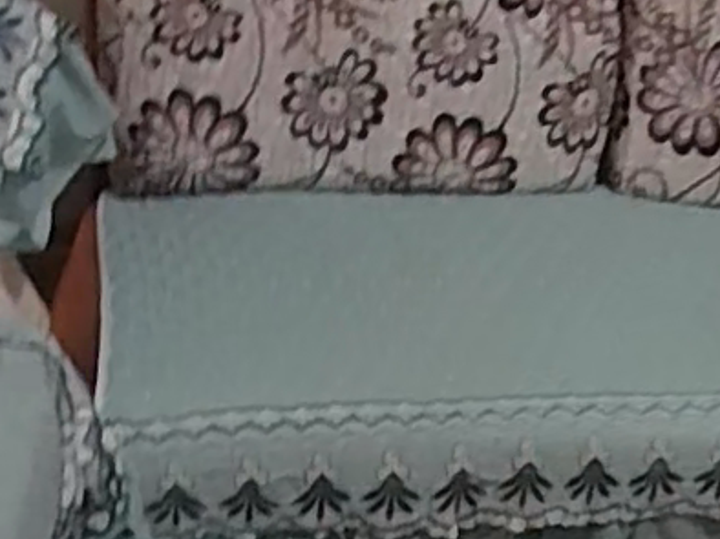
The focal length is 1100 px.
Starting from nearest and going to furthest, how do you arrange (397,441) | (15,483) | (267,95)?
(15,483) → (397,441) → (267,95)

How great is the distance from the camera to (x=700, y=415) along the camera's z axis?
1.194m

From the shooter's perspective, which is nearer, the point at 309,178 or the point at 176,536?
the point at 176,536

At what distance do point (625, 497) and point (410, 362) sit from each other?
0.275 meters

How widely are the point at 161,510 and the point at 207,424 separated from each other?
10.0cm

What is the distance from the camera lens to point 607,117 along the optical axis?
1529mm

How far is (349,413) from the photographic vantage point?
3.739ft

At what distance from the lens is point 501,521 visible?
3.920 feet

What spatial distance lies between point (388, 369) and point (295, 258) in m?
0.233

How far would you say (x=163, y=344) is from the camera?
3.926 feet

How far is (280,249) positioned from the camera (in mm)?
1361

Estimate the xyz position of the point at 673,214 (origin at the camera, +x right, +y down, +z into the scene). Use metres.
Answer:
(0.453, -0.079, 1.580)

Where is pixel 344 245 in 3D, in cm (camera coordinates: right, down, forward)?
(-1.9, -3.0, 137.0)

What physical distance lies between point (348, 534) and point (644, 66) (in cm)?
77.4

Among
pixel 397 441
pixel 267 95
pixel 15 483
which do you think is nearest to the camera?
pixel 15 483

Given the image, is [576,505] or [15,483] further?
[576,505]

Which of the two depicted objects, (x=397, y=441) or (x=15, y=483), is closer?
(x=15, y=483)

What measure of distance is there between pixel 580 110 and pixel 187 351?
0.668 m

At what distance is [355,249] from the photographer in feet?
4.457

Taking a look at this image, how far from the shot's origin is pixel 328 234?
1.400 metres

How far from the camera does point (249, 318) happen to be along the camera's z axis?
4.018ft

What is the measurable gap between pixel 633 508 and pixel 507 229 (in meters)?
0.435

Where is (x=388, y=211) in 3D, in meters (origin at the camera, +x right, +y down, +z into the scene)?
(0.039, -0.080, 1.500)
